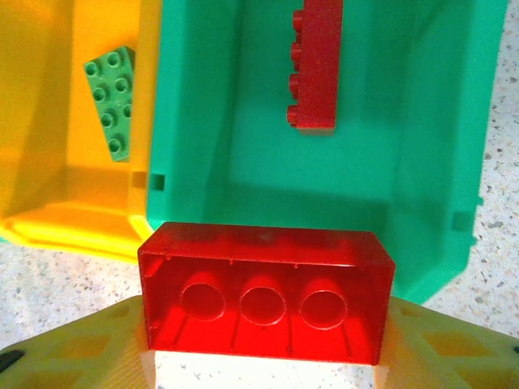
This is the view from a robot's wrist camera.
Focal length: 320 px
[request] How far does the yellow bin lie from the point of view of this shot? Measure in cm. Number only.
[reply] 20.3
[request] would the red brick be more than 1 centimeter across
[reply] yes
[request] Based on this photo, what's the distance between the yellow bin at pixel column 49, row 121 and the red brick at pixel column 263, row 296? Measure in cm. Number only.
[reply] 20.1
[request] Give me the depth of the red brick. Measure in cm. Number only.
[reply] 7.6
